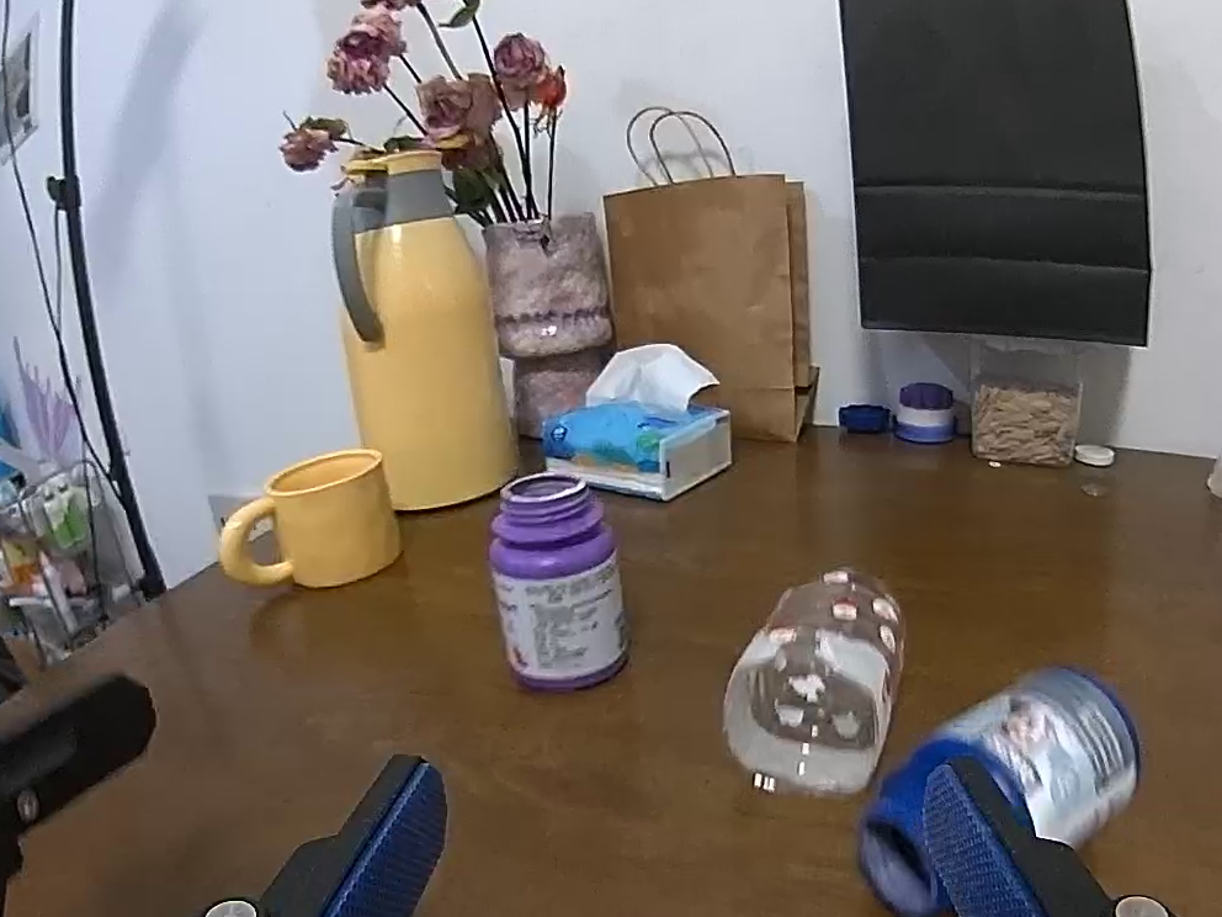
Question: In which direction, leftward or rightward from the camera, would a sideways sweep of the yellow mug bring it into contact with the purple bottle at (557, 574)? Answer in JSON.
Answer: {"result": "rightward"}

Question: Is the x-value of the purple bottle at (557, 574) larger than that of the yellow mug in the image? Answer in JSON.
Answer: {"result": "yes"}

